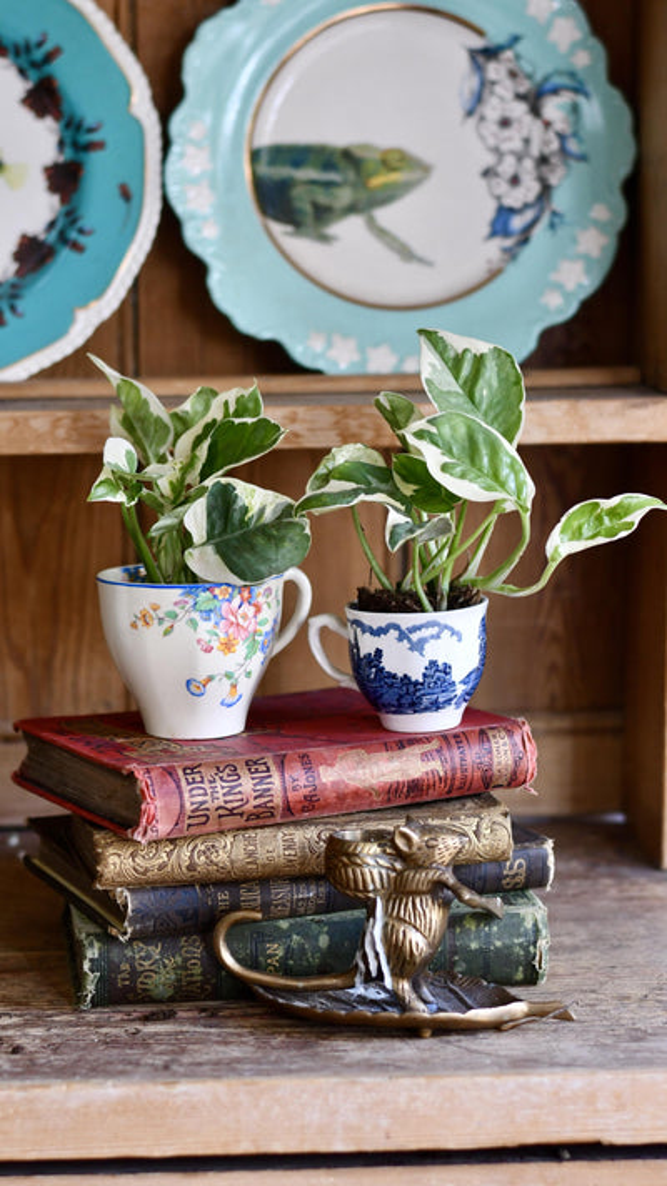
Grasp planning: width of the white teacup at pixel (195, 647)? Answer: ~77 millimetres.
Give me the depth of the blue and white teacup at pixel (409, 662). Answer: ~826 millimetres.
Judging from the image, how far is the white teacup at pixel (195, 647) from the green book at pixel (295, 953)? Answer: ~133 millimetres.
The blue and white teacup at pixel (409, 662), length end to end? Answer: ~73 millimetres.
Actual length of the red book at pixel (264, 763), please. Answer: ~217 millimetres.
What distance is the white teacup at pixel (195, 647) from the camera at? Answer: ~811 millimetres.
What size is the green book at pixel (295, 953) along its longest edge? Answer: ~194 millimetres.
